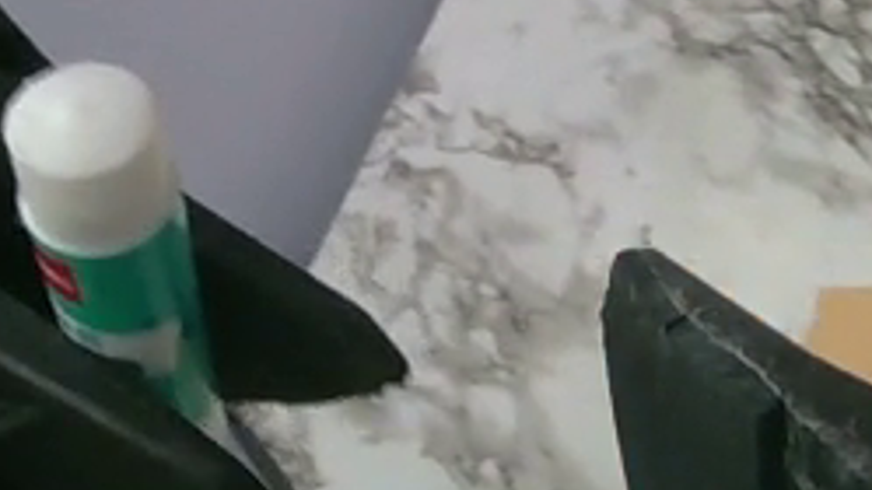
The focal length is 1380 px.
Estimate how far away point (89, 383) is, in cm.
17.4
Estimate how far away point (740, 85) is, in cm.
58.3
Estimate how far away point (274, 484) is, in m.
0.772
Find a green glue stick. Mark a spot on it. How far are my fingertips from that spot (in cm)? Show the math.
Where the fingertips would meet: pixel (272, 281), depth ≈ 14.9 cm
Green glue stick: pixel (92, 162), depth ≈ 15.5 cm
Ahead = object depth - fingertip depth = 15.5 - 14.9 = 0.6 cm
Right of the fingertips ≈ -2.0 cm
Down from the fingertips ≈ -1.3 cm
Straight-line distance = √(ahead² + right² + down²) = √(0.6² + (-2.0)² + (-1.3)²) = 2.5 cm
